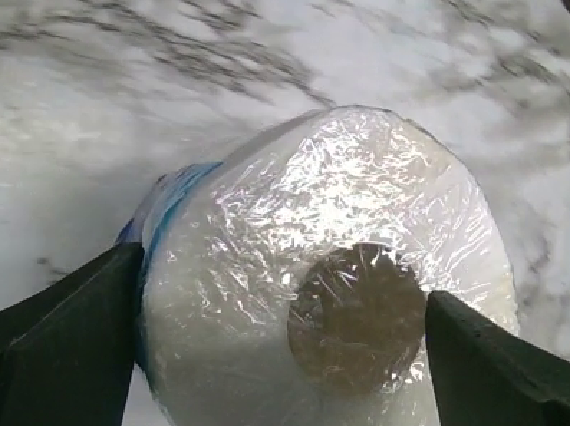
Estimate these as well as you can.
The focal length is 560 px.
**Give me the side offset to the roll at 299,251, measured from the fingertips.**
Right 0.4 centimetres.

